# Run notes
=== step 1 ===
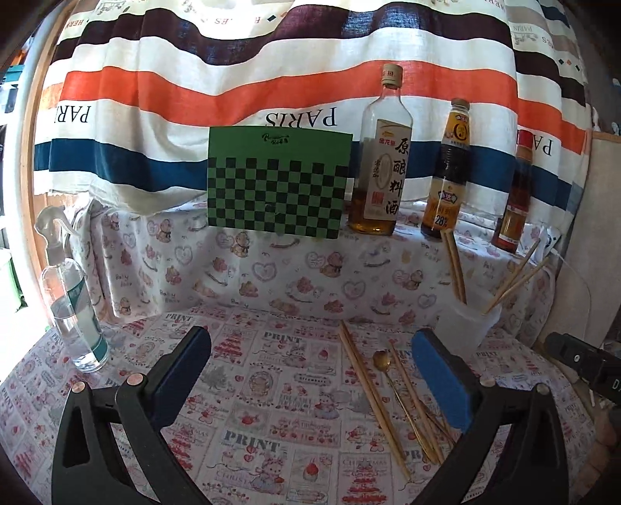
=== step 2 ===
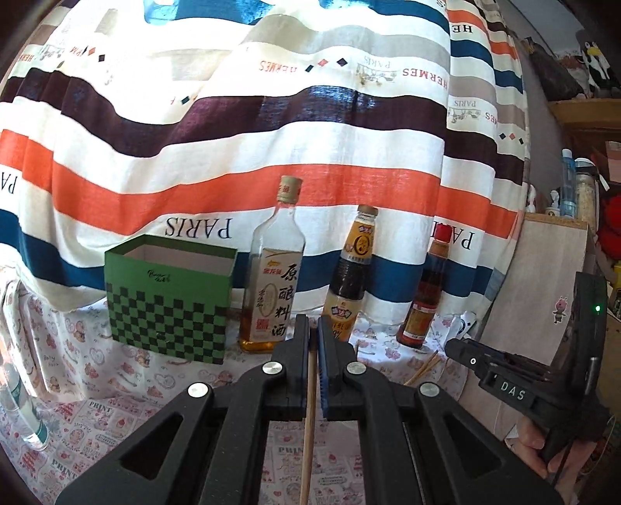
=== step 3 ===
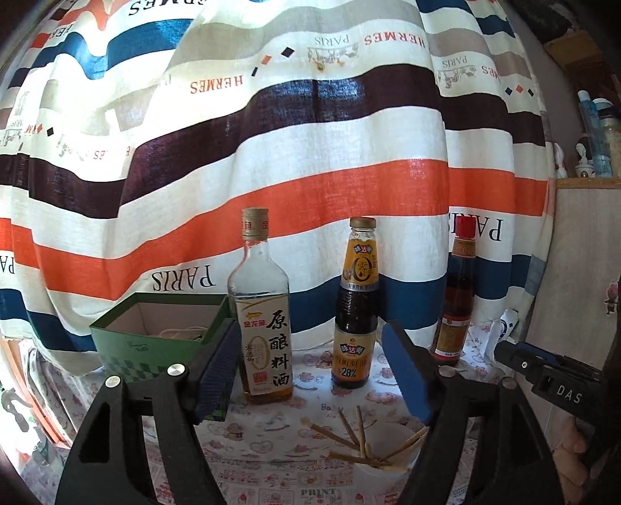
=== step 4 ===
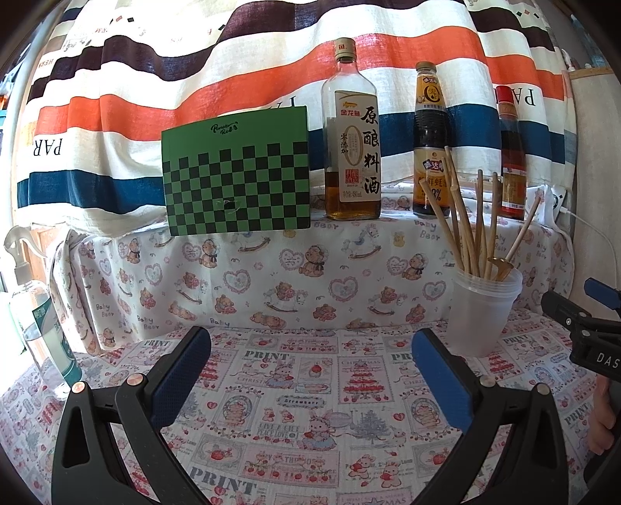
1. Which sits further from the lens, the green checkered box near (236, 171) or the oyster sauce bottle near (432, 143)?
The oyster sauce bottle
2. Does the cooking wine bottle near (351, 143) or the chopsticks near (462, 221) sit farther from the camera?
The cooking wine bottle
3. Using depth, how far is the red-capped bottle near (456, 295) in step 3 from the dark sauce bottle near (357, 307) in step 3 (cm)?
About 17.7 cm
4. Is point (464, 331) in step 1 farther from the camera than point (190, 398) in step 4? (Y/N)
Y
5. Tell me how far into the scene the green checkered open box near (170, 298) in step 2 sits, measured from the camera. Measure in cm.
About 24.7 cm
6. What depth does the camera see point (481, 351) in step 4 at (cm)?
About 21.9 cm
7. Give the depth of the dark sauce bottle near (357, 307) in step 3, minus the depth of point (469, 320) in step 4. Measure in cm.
7.2 cm
